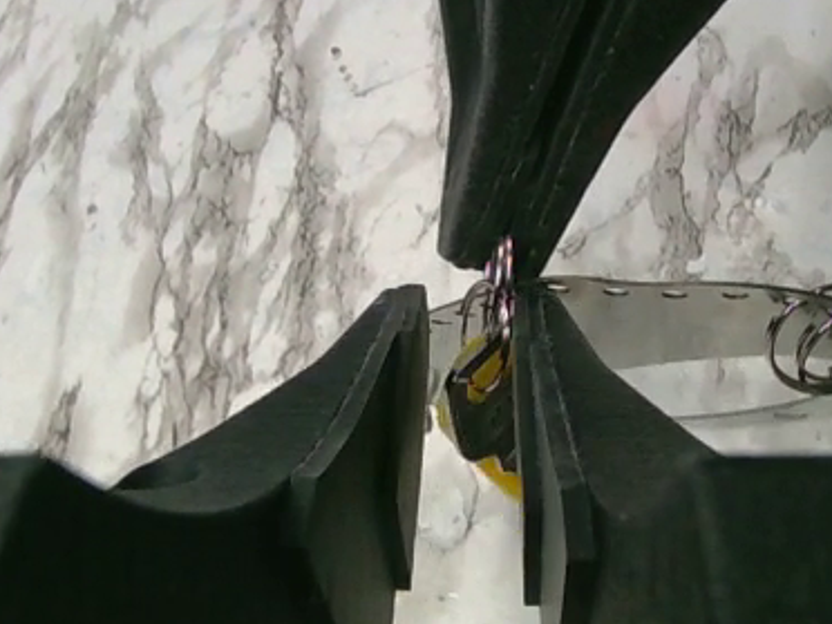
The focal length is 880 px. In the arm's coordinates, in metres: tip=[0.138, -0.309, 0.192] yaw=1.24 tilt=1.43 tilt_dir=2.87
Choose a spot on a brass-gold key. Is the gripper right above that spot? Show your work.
Brass-gold key: pixel (481, 403)
Spot straight below the gripper: (713, 511)
Gap right in the image ≈ 0.001 m
Gap up in the image ≈ -0.015 m (measured parallel to the ground, though from here the point appears above the landing spot)
Image right, in the arm's axes = (cos(yaw), sin(yaw)) = (cos(1.24), sin(1.24)) = (0.325, 0.946)
Image up, in the arm's axes = (-sin(yaw), cos(yaw)) = (-0.946, 0.325)
Move = gap right × image right + gap up × image up = 0.001 × (0.325, 0.946) + (-0.015) × (-0.946, 0.325) = (0.015, -0.004) m
New position = tip + move = (0.138, -0.309) + (0.015, -0.004) = (0.153, -0.313) m
Distance to move = √(0.015² + (-0.004)²) = 0.016 m
Lined up (within 0.02 m)? 0.016 < 0.02, so yes
